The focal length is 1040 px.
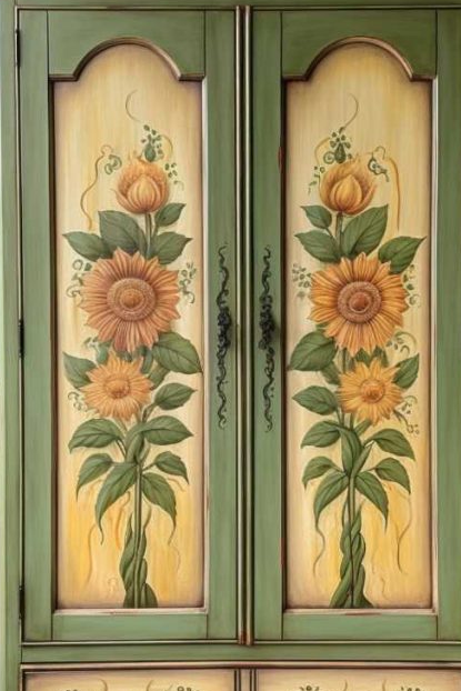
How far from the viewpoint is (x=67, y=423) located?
2538 millimetres

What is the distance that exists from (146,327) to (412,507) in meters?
0.78

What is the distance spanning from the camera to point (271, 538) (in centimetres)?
252

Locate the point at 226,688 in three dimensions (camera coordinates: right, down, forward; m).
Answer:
(-0.01, 0.83, 2.51)

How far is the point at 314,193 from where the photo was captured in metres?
2.54

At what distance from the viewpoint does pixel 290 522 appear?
8.32 ft

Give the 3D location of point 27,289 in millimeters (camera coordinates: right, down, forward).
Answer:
(-490, -135, 2530)

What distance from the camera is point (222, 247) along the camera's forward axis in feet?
8.30

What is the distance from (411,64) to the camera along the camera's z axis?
2.51m

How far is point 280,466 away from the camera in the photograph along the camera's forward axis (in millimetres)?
2528

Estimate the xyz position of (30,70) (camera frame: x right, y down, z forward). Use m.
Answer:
(-0.48, -0.66, 2.52)

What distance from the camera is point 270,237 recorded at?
2.53 m

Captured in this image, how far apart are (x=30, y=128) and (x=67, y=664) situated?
1.30 meters

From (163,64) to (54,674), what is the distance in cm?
150

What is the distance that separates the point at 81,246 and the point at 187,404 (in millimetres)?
461

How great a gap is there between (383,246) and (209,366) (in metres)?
0.51

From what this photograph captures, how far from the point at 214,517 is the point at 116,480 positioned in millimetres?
256

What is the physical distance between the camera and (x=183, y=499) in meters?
2.54
